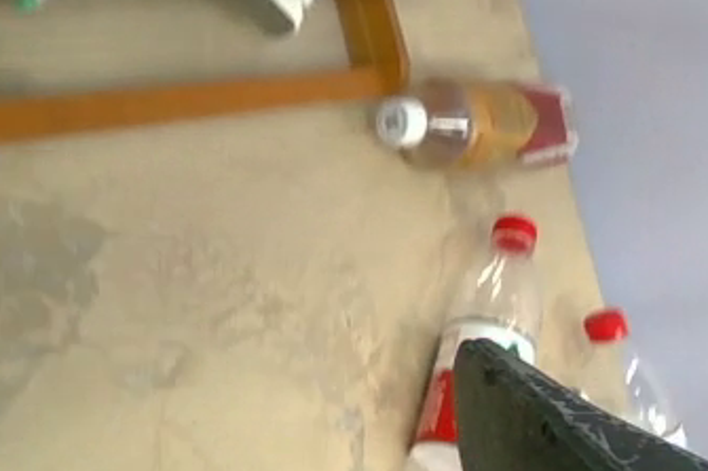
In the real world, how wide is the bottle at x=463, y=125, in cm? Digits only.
6

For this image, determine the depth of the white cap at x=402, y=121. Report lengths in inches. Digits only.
24

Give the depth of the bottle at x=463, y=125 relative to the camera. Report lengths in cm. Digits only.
61

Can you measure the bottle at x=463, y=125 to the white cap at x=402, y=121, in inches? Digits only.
2

